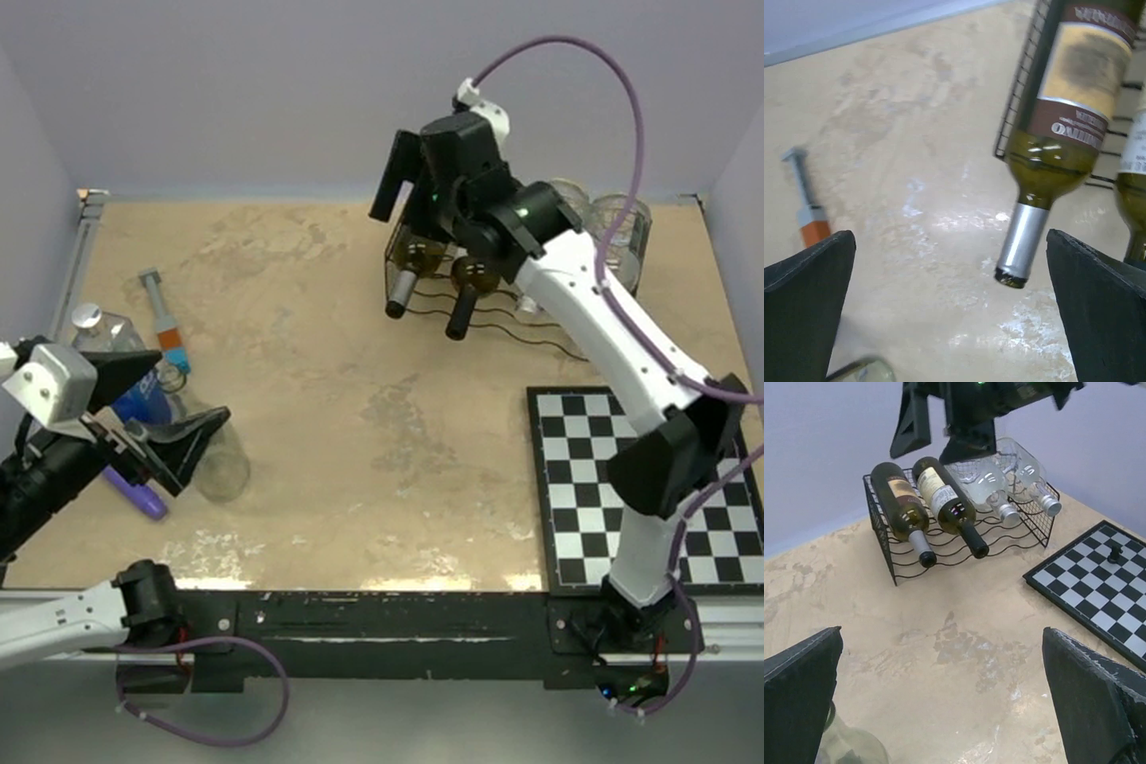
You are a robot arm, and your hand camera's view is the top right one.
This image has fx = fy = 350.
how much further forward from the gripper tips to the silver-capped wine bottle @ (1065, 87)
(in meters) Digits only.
0.146
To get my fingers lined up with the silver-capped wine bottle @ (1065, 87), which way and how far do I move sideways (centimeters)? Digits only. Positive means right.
8.5
